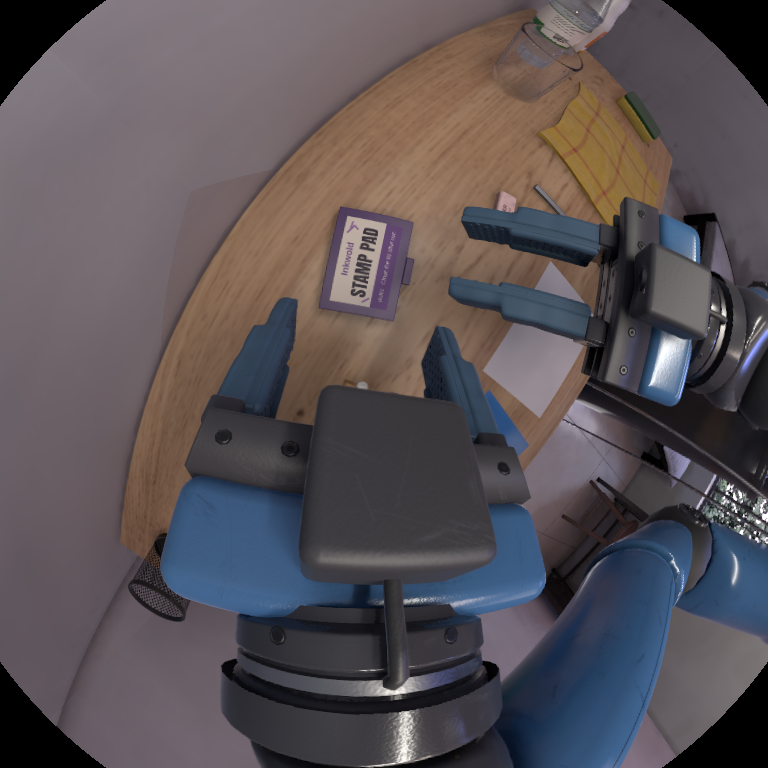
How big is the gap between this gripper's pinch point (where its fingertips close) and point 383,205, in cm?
14.7

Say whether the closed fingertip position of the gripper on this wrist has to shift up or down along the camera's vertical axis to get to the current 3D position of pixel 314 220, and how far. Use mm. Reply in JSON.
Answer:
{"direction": "up", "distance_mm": 114}

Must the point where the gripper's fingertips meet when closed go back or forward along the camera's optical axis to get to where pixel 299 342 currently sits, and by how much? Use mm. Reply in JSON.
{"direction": "forward", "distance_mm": 88}

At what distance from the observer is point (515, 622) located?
1011mm

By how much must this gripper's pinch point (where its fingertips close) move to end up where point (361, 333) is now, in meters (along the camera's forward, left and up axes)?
(0.094, 0.009, 0.016)

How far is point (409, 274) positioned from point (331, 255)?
2.64 inches

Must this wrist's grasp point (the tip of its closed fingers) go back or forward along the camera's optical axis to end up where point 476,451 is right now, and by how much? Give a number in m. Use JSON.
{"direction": "back", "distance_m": 0.075}

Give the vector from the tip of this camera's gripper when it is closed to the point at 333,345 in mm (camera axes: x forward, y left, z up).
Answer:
(93, 33, 6)

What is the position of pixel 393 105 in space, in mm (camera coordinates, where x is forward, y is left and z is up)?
(190, -10, 280)

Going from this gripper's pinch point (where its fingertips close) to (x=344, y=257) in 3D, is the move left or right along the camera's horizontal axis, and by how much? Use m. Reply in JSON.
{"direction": "left", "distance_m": 0.021}

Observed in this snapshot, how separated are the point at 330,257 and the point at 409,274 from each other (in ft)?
0.221

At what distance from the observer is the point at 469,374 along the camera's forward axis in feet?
0.411

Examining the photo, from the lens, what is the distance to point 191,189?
125 millimetres

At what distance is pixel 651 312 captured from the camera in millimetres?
73

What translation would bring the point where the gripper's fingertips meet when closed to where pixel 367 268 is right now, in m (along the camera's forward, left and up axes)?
(0.067, 0.002, 0.067)

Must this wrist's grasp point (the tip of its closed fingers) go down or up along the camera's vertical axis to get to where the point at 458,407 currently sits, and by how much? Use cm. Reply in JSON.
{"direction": "down", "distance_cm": 3.4}

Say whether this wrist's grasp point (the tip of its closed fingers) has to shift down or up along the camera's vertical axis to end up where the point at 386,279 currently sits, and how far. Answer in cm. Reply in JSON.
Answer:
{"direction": "up", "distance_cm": 5.8}

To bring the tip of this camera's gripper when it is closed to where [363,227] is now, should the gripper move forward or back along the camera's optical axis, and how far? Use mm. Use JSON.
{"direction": "forward", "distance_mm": 57}

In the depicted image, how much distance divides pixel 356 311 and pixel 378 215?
85 millimetres

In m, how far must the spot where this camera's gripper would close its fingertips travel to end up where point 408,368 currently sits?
0.115
